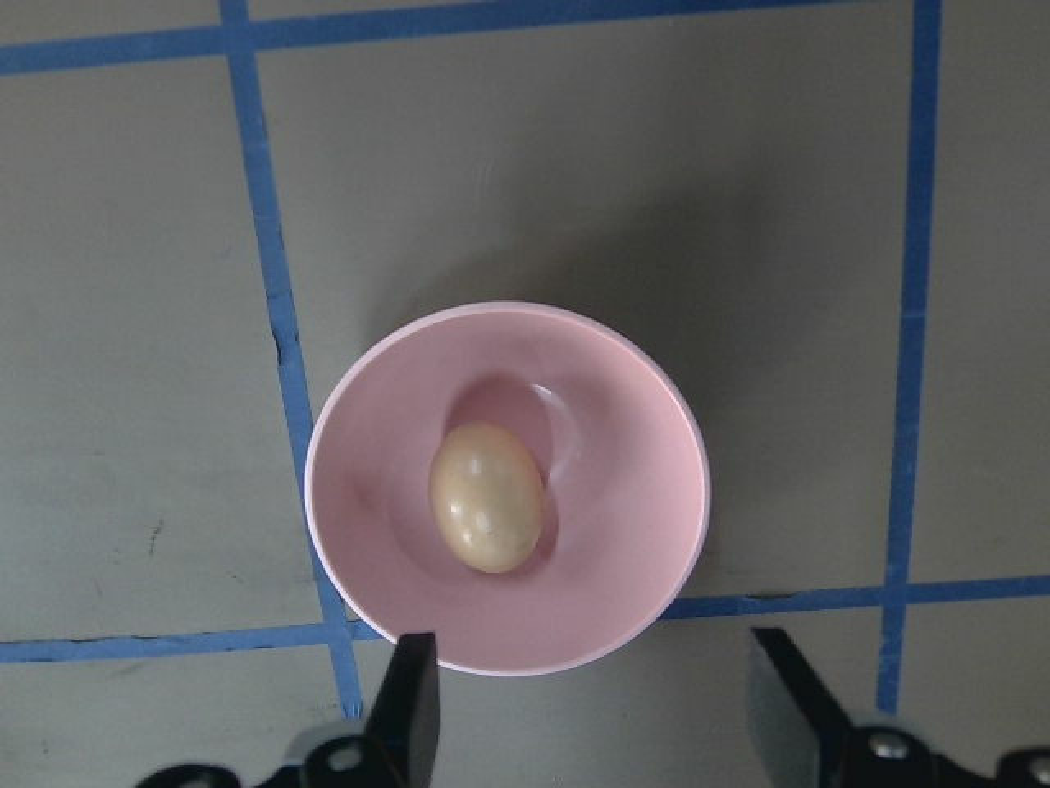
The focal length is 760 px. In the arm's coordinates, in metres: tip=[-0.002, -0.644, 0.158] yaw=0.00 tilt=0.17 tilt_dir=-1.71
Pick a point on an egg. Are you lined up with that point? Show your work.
Egg: pixel (486, 485)
Where the gripper would land: (569, 444)
Error right in the image ≈ -0.030 m
Error up in the image ≈ -0.006 m
Image right, in the arm's axes = (cos(yaw), sin(yaw)) = (cos(0.00), sin(0.00)) = (1.000, 0.000)
Image up, in the arm's axes = (-sin(yaw), cos(yaw)) = (0.000, 1.000)
Move = error right × image right + error up × image up = -0.030 × (1.000, 0.000) + (-0.006) × (0.000, 1.000) = (-0.030, -0.006) m
New position = tip + move = (-0.002, -0.644) + (-0.030, -0.006) = (-0.032, -0.650) m
Distance to move = √((-0.030)² + (-0.006)²) = 0.031 m
Lined up (within 0.02 m)? 0.031 ≥ 0.02, so no
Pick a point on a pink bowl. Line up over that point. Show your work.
Pink bowl: pixel (611, 434)
Where the gripper would land: (569, 444)
Error right in the image ≈ 0.016 m
Error up in the image ≈ 0.007 m
Image right, in the arm's axes = (cos(yaw), sin(yaw)) = (cos(0.00), sin(0.00)) = (1.000, 0.000)
Image up, in the arm's axes = (-sin(yaw), cos(yaw)) = (0.000, 1.000)
Move = error right × image right + error up × image up = 0.016 × (1.000, 0.000) + 0.007 × (0.000, 1.000) = (0.016, 0.007) m
New position = tip + move = (-0.002, -0.644) + (0.016, 0.007) = (0.014, -0.637) m
Distance to move = √(0.016² + 0.007²) = 0.017 m
Lined up to begin with (within 0.02 m)? 0.017 < 0.02, so yes
